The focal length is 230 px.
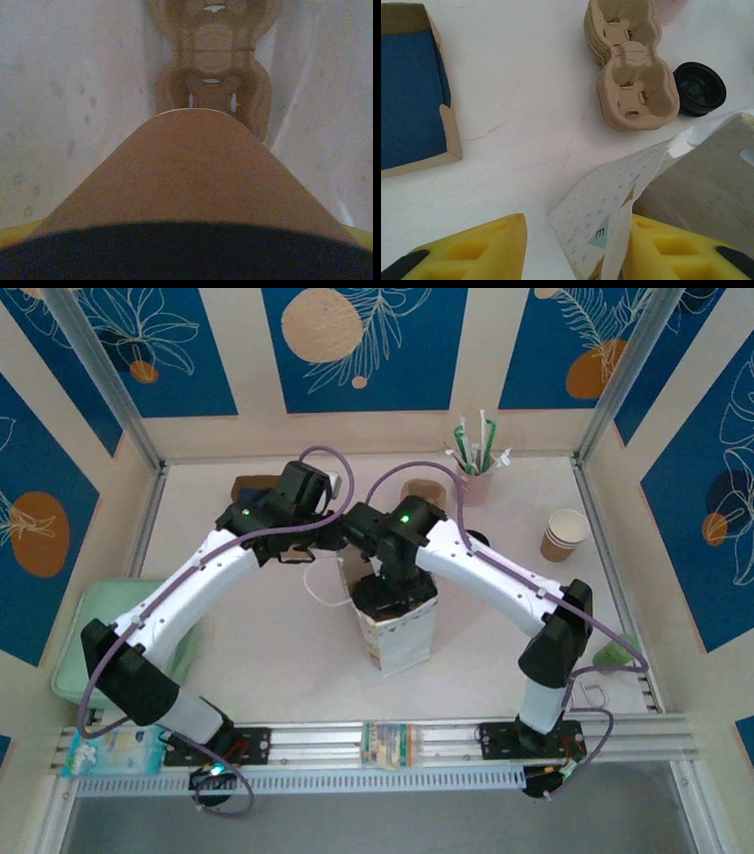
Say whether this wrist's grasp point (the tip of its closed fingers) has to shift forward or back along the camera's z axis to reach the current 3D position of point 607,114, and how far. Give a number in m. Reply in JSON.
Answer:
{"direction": "forward", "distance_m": 0.215}

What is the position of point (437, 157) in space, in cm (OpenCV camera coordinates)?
(-15.2, 2.1, 26.6)

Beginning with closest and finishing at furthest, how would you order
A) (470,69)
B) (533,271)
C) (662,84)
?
(533,271), (662,84), (470,69)

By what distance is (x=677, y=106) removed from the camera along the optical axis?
31.5 centimetres

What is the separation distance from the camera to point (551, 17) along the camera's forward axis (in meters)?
0.395

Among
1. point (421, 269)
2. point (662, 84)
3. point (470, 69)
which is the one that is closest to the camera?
point (421, 269)

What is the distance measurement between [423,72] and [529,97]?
15.5 cm

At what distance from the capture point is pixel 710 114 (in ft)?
1.339

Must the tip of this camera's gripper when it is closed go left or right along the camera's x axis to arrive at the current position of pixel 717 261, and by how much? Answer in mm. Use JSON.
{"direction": "right", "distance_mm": 36}

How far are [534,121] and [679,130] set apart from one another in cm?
24.4

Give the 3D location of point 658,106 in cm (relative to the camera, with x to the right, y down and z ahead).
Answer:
(13.2, -4.9, 33.4)

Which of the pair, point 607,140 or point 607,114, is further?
point 607,140

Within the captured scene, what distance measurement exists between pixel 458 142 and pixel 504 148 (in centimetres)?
6.2

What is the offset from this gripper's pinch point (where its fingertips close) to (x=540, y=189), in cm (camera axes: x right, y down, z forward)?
(-4.0, 3.6, 23.4)

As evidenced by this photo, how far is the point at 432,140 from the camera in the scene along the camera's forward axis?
309 millimetres

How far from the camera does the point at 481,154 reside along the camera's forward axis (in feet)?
1.060

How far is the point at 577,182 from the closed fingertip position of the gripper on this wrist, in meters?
0.247

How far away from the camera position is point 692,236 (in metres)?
0.070

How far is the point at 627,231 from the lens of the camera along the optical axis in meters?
0.078

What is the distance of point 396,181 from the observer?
0.973 ft

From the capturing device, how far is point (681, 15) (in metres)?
0.450

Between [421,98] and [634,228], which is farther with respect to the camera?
[421,98]

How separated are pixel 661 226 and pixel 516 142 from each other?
0.924 feet

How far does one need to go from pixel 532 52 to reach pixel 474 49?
9.0 centimetres

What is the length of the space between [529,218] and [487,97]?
0.187m

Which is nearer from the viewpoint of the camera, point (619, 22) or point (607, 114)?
point (607, 114)

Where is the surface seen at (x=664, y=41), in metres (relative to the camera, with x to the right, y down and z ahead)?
(0.180, -0.183, 0.426)
